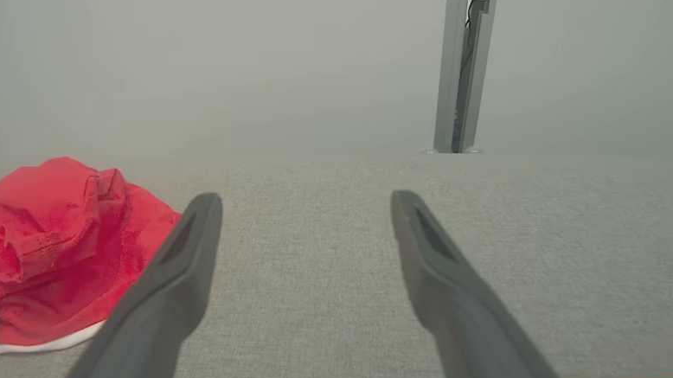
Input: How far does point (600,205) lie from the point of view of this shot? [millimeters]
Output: approx. 339 mm
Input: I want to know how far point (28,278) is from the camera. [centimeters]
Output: approx. 23.0 cm
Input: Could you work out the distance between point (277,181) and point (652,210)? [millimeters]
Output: approx. 304 mm
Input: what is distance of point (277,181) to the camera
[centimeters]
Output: approx. 39.6 cm
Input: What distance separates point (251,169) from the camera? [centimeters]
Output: approx. 42.2 cm
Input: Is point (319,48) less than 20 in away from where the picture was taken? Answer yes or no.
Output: no
